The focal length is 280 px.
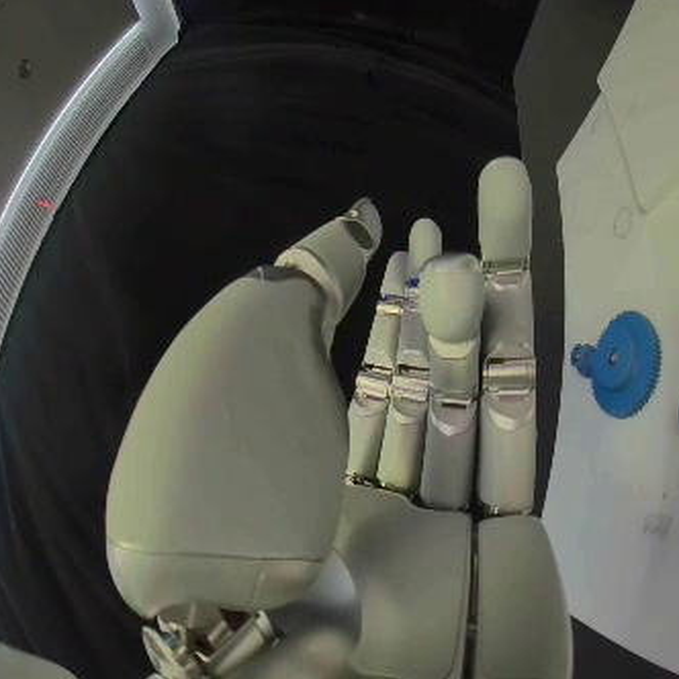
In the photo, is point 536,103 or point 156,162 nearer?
point 536,103

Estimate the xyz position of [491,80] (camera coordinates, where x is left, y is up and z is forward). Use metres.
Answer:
(-0.556, 0.726, 0.751)

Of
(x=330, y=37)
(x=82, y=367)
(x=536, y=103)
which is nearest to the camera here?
(x=536, y=103)

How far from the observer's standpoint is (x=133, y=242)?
692 millimetres

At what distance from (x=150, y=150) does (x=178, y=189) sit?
0.272m

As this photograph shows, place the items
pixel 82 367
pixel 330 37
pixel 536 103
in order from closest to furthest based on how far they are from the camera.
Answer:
pixel 536 103, pixel 82 367, pixel 330 37

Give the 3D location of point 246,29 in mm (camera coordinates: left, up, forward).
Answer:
(402, 1109, 909)

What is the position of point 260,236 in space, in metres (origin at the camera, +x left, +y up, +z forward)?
(0.194, 0.205, 0.661)

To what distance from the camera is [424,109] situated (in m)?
0.723

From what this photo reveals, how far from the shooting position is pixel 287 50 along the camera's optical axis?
837 millimetres

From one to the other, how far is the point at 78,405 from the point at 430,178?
3.631ft

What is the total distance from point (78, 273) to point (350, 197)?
919 millimetres

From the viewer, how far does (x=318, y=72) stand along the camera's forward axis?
2.586ft

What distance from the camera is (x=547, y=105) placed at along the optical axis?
313 mm

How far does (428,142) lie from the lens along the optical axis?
69.4 cm

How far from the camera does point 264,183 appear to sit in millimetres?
696

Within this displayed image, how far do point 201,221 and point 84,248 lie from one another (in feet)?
1.673

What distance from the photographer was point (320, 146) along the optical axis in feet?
2.335

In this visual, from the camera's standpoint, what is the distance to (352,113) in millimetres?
733

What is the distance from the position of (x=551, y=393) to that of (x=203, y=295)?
0.690 metres

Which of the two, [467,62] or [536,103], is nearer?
[536,103]

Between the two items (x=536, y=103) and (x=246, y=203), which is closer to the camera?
(x=536, y=103)

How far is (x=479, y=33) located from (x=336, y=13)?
55.7 cm
